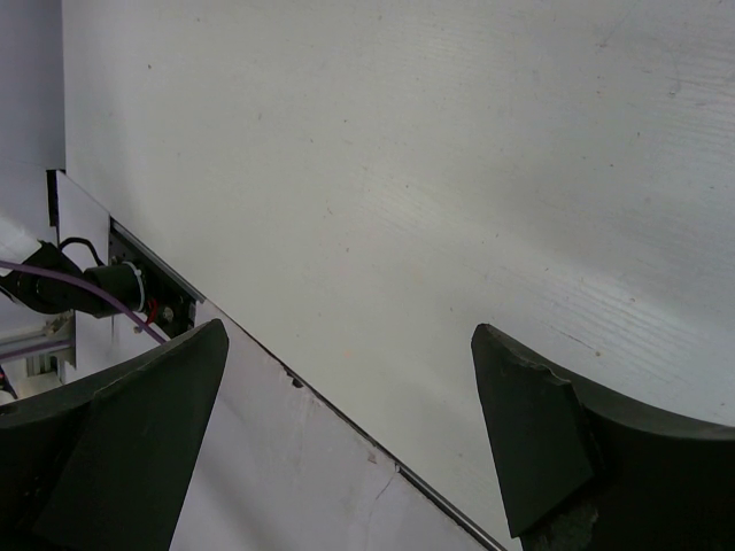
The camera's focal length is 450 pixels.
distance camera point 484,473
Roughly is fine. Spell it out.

two hundred ninety-nine millimetres

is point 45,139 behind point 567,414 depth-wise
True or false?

true

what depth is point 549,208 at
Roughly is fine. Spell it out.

two hundred forty-four millimetres

